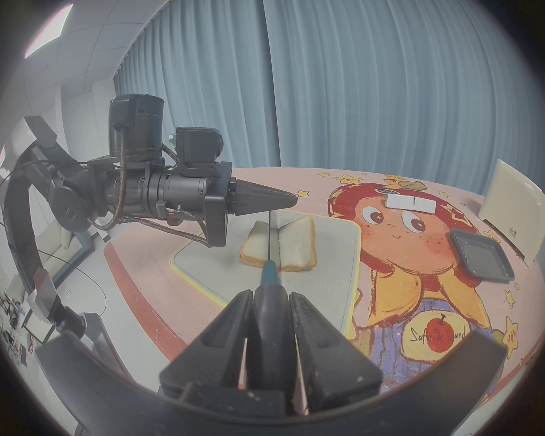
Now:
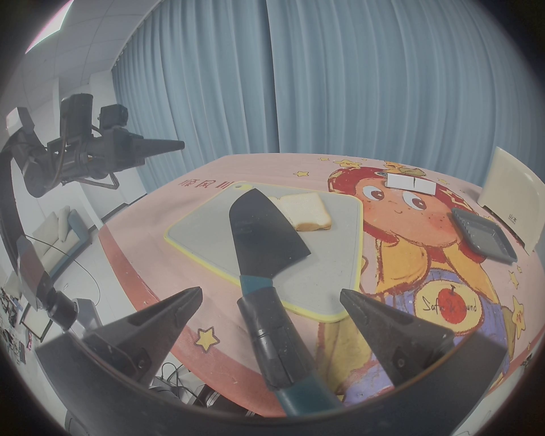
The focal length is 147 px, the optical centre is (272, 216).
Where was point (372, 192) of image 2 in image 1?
[371, 215]
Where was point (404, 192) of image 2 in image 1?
[404, 213]
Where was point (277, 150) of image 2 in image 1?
[278, 162]
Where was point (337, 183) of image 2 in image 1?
[336, 205]
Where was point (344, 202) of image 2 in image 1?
[343, 229]
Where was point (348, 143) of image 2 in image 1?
[348, 154]
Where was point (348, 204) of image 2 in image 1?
[347, 231]
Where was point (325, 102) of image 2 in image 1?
[325, 113]
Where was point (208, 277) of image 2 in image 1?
[214, 309]
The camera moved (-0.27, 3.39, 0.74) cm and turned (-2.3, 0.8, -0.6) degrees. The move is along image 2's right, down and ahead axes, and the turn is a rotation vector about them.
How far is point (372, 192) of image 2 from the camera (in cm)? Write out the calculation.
Same point in image 1: (371, 215)
Lens distortion: too large to triangulate
Depth: about 23.9 cm
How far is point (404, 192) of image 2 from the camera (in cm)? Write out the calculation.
Same point in image 1: (404, 213)
Lens distortion: too large to triangulate
Depth: about 22.6 cm
